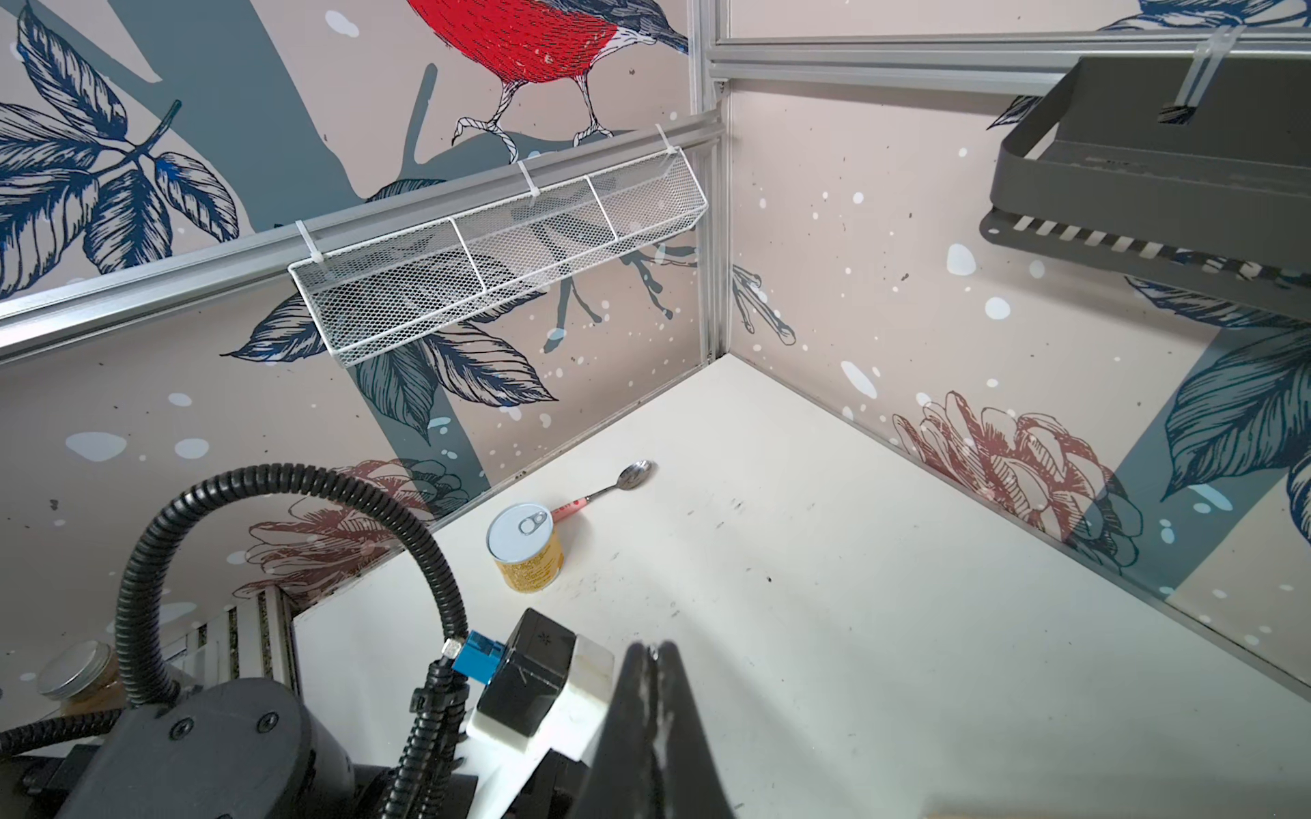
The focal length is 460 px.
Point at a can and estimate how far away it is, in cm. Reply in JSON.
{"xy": [526, 550], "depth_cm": 49.7}
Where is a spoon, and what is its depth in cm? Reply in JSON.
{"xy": [635, 473], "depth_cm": 63.4}
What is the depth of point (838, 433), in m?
0.659
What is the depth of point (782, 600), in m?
0.491
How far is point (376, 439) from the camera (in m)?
0.571
